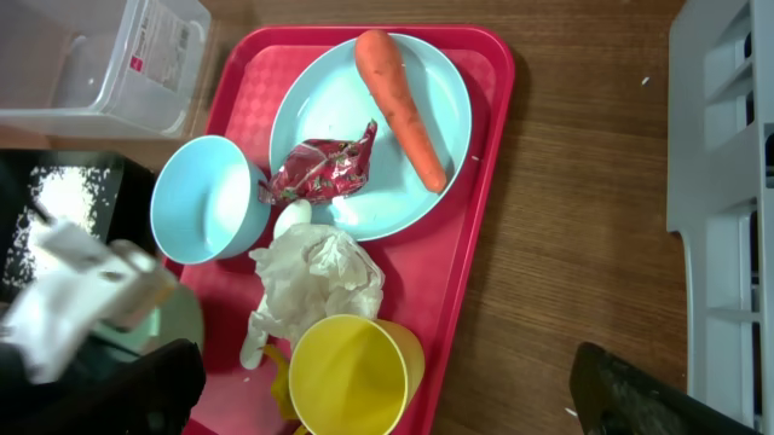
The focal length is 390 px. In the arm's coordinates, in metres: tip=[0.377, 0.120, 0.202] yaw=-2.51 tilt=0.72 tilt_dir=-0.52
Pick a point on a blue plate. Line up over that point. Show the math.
Blue plate: at (423, 198)
Where the gripper would land: (479, 322)
Error right in the image ≈ -0.040 m
Error up in the image ≈ 0.096 m
Image right, in the arm's axes = (cos(yaw), sin(yaw)) = (cos(-2.51), sin(-2.51)) = (-0.807, -0.590)
Image up, in the arm's axes = (-sin(yaw), cos(yaw)) = (0.590, -0.807)
Move = error right × image right + error up × image up = -0.040 × (-0.807, -0.590) + 0.096 × (0.590, -0.807) = (0.089, -0.054) m
Target = tip + move = (0.377, 0.120) + (0.089, -0.054) = (0.466, 0.066) m
Length of the move = √(0.089² + (-0.054)²) = 0.104 m
Lined up to begin with (within 0.02 m)? 0.104 ≥ 0.02, so no
